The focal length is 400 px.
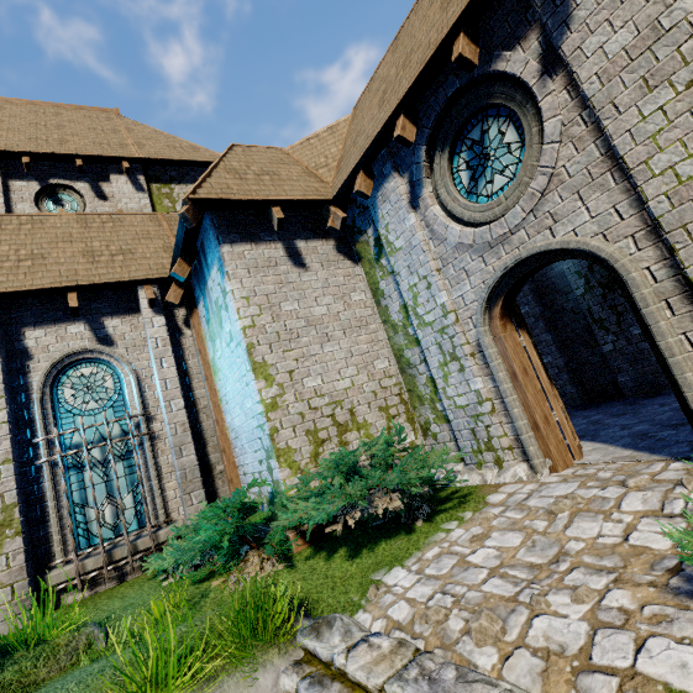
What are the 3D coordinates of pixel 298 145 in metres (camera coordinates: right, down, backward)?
(-1.34, -5.57, -10.61)

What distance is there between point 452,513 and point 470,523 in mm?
495

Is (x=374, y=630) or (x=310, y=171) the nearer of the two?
(x=374, y=630)

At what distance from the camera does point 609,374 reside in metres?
10.1

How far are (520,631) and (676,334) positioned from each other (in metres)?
3.23

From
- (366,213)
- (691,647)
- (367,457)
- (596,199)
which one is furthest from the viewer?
(366,213)

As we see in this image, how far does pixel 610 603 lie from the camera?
300 cm

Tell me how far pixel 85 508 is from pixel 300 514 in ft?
16.8

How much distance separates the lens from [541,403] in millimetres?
5924

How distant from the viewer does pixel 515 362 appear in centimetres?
595

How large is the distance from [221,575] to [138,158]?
12.9m

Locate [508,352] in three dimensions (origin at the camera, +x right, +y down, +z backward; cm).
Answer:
(238, 8, -597)

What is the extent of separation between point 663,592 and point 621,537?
2.80 feet

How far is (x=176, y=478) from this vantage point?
840 centimetres

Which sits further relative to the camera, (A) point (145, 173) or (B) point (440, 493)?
(A) point (145, 173)

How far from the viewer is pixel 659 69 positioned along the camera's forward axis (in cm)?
377

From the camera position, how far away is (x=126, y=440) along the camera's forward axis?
8245 millimetres

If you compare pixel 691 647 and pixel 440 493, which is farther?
pixel 440 493

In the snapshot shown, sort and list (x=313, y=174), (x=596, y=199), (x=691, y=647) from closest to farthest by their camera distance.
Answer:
(x=691, y=647) < (x=596, y=199) < (x=313, y=174)

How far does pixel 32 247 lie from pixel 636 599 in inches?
464

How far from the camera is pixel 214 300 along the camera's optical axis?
8018 mm

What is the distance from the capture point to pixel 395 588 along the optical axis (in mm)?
4388

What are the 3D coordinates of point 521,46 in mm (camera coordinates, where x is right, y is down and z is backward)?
(2171, -3731, -4841)
